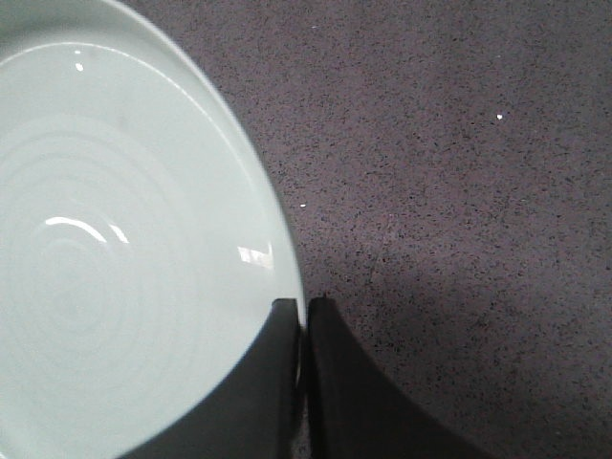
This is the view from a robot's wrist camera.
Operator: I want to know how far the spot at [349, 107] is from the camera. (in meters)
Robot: 0.455 meters.
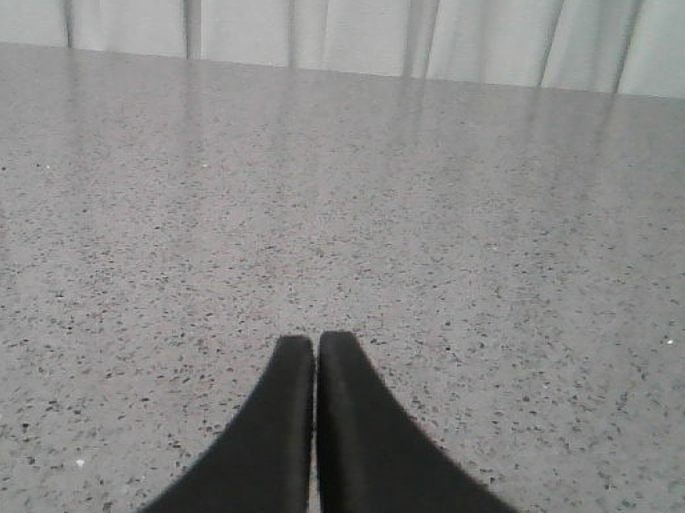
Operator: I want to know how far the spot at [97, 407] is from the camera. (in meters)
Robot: 0.241 meters.
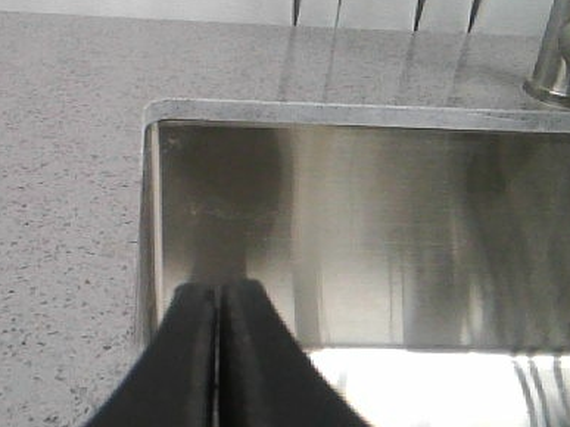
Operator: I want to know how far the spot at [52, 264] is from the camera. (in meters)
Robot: 0.295 meters.
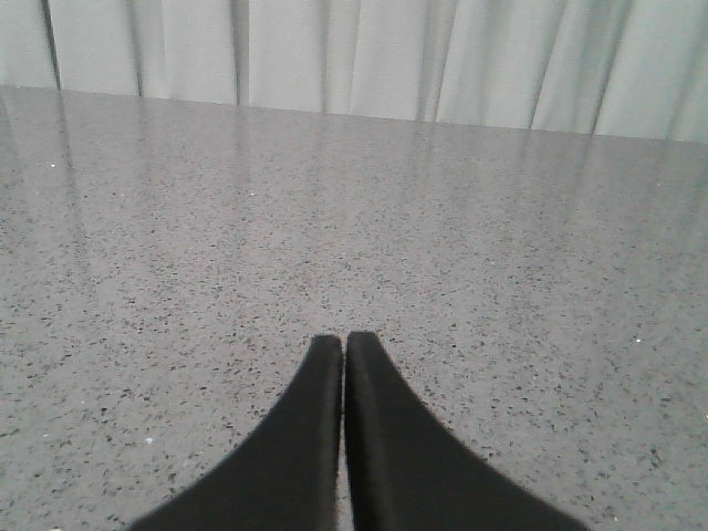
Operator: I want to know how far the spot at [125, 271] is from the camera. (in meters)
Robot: 0.332 meters.
